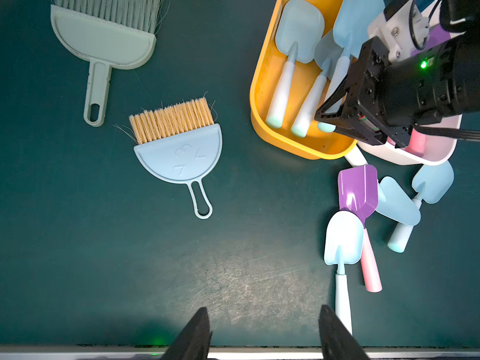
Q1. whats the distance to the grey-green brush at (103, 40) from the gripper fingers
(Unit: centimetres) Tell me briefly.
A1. The grey-green brush at (103, 40) is 35.8 centimetres away.

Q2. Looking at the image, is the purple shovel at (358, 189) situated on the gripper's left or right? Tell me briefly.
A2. Right, judging by the image.

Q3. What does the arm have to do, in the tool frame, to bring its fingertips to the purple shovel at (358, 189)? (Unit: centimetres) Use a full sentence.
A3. Move the gripper 15.8 centimetres to the right, 6.5 centimetres down and 24.1 centimetres forward.

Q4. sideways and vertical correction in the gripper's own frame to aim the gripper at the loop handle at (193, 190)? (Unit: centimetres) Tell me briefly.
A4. Go 10.5 centimetres to the left and 4.8 centimetres down.

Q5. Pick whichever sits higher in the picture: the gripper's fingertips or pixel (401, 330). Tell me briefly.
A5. In the picture, the gripper's fingertips appear higher than pixel (401, 330).

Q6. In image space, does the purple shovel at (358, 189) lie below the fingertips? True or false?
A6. False.

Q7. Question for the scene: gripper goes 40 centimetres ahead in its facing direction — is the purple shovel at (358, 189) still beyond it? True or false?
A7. False

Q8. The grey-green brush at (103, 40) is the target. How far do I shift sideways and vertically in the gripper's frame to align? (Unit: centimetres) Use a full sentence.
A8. It's 21.1 centimetres to the left and 13.3 centimetres up in the gripper's frame.

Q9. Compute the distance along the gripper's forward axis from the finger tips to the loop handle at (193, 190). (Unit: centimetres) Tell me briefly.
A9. Approx. 20.4 centimetres.

